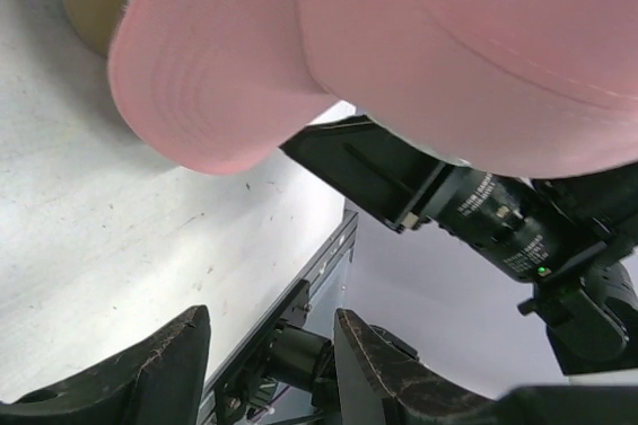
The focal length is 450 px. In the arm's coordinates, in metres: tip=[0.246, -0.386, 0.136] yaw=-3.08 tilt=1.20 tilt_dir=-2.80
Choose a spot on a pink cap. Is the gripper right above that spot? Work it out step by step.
Pink cap: pixel (516, 83)
Where the gripper would land: (24, 248)
Offset right in the picture ≈ 0.012 m
Offset up in the picture ≈ 0.077 m
Picture right, in the arm's axes = (cos(yaw), sin(yaw)) = (cos(-3.08), sin(-3.08)) = (-0.998, -0.062)
Picture up, in the arm's axes = (-sin(yaw), cos(yaw)) = (0.062, -0.998)
Move = offset right * picture right + offset up * picture up = 0.012 * (-0.998, -0.062) + 0.077 * (0.062, -0.998) = (-0.007, -0.078) m
Goal = tip + move = (0.246, -0.386) + (-0.007, -0.078) = (0.239, -0.464) m
Length of the move = sqrt((-0.007)^2 + (-0.078)^2) = 0.078 m
Lined up (within 0.02 m)? 0.078 >= 0.02, so no
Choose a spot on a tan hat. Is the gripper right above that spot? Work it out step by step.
Tan hat: pixel (95, 12)
Where the gripper would land: (24, 248)
Offset right in the picture ≈ 0.046 m
Offset up in the picture ≈ 0.083 m
Picture right, in the arm's axes = (cos(yaw), sin(yaw)) = (cos(-3.08), sin(-3.08)) = (-0.998, -0.062)
Picture up, in the arm's axes = (-sin(yaw), cos(yaw)) = (0.062, -0.998)
Move = offset right * picture right + offset up * picture up = 0.046 * (-0.998, -0.062) + 0.083 * (0.062, -0.998) = (-0.041, -0.086) m
Goal = tip + move = (0.246, -0.386) + (-0.041, -0.086) = (0.205, -0.472) m
Length of the move = sqrt((-0.041)^2 + (-0.086)^2) = 0.095 m
Lined up (within 0.02 m)? 0.095 >= 0.02, so no
